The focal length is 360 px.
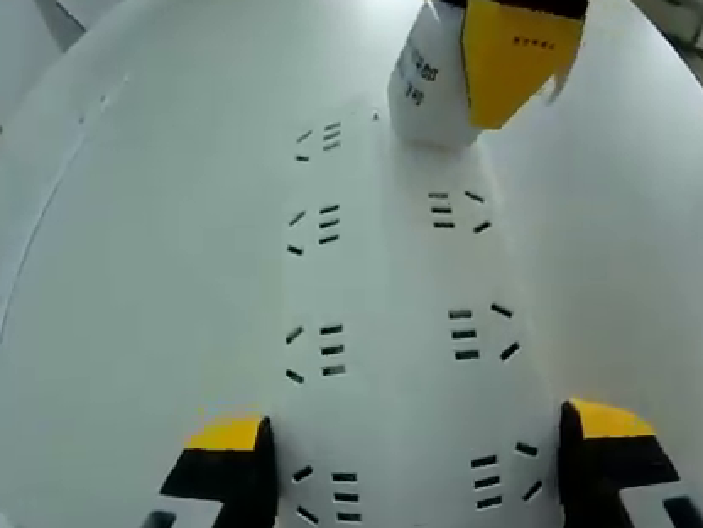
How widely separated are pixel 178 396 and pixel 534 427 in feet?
0.461

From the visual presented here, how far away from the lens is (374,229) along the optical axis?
11.9 centimetres

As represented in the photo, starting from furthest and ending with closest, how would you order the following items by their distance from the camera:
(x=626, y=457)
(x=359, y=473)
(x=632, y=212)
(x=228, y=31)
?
(x=228, y=31)
(x=632, y=212)
(x=359, y=473)
(x=626, y=457)

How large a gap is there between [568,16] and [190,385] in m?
0.183

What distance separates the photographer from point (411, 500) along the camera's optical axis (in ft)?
0.257

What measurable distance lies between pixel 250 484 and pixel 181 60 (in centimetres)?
36.2

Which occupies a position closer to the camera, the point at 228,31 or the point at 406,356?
the point at 406,356

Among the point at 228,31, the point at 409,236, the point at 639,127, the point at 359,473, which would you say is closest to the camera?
the point at 359,473

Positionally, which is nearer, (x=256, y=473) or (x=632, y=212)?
(x=256, y=473)

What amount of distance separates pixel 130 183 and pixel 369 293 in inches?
7.86

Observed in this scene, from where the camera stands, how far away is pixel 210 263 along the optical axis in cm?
16.5

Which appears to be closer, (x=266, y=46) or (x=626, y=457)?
(x=626, y=457)

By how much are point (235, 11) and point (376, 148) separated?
343 mm

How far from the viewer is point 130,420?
0.450 ft

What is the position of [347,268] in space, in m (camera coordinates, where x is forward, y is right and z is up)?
(0.115, -0.001, -0.001)

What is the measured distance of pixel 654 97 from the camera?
0.547 feet

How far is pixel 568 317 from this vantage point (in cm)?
12.2

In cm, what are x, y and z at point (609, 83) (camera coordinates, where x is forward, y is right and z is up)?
(17.8, 17.5, 12.7)

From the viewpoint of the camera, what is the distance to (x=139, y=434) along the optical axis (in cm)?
13.3

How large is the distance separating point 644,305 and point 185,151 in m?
0.271

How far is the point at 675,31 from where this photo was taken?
959 mm

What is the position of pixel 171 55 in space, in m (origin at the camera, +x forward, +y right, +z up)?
(0.302, -0.205, 0.216)

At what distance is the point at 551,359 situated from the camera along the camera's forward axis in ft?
0.383
